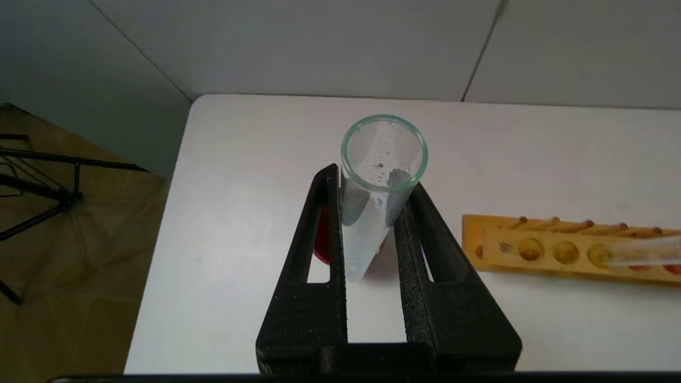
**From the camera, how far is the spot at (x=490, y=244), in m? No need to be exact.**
0.32 meters

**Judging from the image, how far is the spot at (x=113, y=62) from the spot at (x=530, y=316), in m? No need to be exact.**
0.62 meters

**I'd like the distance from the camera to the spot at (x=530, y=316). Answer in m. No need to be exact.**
0.38 meters

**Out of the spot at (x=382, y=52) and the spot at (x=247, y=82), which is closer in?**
the spot at (x=382, y=52)

